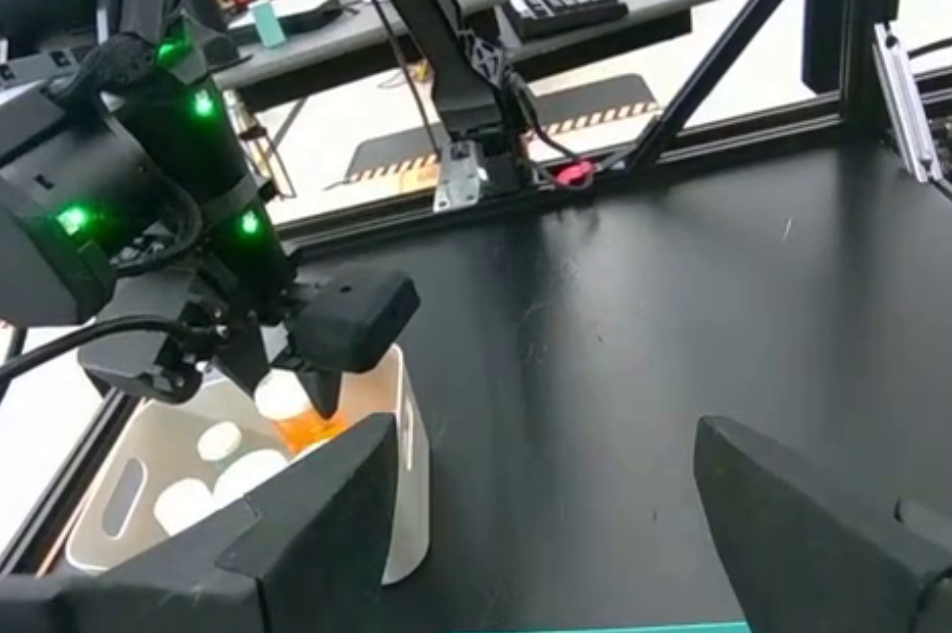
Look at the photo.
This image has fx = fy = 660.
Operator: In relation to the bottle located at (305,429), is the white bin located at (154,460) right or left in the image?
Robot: Left.
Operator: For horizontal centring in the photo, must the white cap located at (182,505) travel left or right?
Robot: Right.
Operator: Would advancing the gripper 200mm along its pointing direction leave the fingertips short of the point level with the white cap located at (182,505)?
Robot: Yep.
